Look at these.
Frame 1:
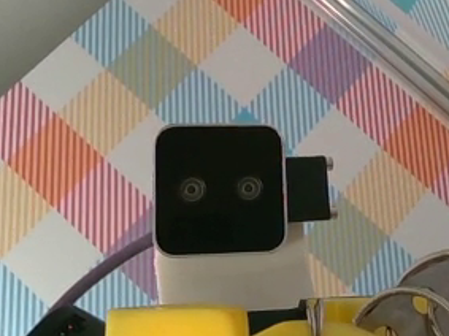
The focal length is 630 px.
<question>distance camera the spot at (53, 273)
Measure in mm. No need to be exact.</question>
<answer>809 millimetres, roughly.</answer>
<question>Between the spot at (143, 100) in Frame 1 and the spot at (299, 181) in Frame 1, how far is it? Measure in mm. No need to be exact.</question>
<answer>Roughly 667 millimetres in a straight line.</answer>
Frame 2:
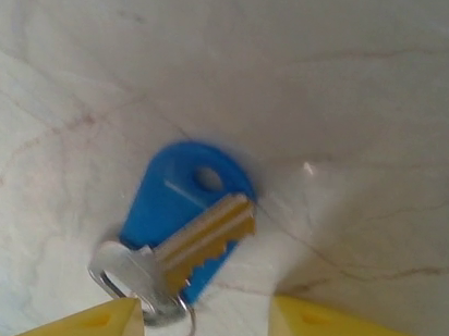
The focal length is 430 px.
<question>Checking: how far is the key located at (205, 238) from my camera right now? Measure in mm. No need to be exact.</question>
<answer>The depth is 81 millimetres.</answer>
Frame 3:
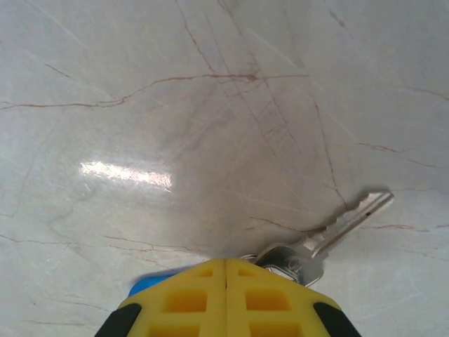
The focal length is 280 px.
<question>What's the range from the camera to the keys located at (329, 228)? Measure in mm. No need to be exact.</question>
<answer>I'd say 90 millimetres.</answer>
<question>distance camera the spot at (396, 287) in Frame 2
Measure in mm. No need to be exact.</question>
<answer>I'd say 81 millimetres.</answer>
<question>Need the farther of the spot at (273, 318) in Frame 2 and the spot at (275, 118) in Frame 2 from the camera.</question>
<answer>That's the spot at (273, 318) in Frame 2.</answer>
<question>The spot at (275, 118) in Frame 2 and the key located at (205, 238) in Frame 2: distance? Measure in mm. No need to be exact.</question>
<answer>It comes to 28 millimetres.</answer>
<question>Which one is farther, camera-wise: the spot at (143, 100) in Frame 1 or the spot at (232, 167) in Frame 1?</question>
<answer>The spot at (143, 100) in Frame 1, I'd say.</answer>
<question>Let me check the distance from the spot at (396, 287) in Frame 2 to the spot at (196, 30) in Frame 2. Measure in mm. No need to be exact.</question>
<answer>Approximately 58 millimetres.</answer>
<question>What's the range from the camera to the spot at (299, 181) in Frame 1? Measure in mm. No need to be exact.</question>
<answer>It's 205 millimetres away.</answer>
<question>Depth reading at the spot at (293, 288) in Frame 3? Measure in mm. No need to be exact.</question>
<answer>It's 69 millimetres away.</answer>
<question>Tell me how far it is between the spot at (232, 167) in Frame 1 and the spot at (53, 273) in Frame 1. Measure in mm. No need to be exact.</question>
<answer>Looks like 653 millimetres.</answer>
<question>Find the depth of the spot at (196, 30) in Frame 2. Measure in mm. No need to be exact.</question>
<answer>64 millimetres from the camera.</answer>
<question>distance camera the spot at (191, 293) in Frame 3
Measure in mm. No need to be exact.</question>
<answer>Roughly 71 millimetres from the viewpoint.</answer>
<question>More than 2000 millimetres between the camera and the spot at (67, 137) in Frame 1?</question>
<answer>no</answer>
